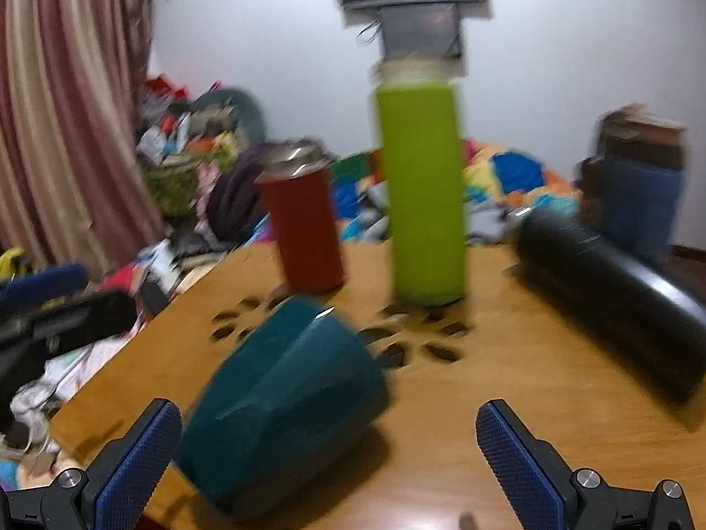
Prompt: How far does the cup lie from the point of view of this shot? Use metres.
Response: 0.124

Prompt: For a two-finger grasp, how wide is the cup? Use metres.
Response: 0.063

